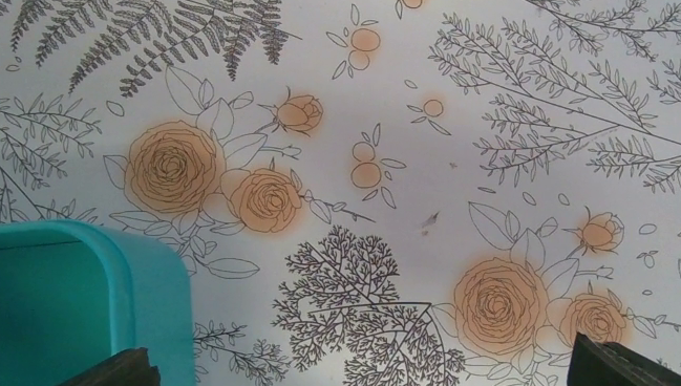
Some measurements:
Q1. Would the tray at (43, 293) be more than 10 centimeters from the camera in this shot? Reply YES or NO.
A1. YES

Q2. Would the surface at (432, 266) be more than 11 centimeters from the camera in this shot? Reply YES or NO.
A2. YES

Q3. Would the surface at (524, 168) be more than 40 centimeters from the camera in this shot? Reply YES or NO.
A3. NO

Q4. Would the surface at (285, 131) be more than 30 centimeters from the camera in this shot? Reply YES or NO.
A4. NO

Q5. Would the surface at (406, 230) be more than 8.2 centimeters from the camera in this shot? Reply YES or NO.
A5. YES

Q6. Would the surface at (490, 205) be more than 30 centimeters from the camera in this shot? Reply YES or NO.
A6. NO

